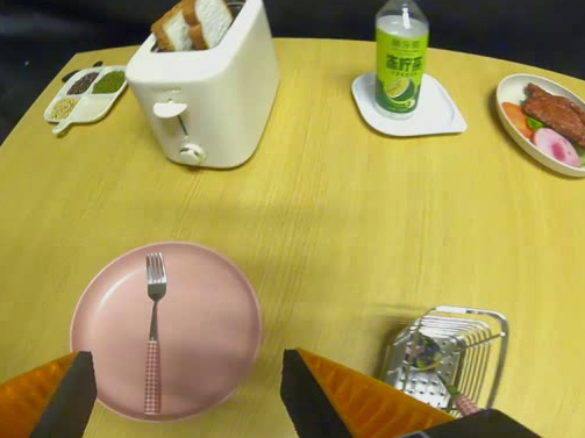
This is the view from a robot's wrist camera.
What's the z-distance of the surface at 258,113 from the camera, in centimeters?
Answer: 45.5cm
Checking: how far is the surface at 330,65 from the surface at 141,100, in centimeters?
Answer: 34.6cm
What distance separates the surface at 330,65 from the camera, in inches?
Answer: 23.1in
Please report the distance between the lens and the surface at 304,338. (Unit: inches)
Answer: 13.4in
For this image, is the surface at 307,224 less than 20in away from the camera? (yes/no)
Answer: yes
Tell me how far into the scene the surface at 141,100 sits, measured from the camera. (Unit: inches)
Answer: 14.6in
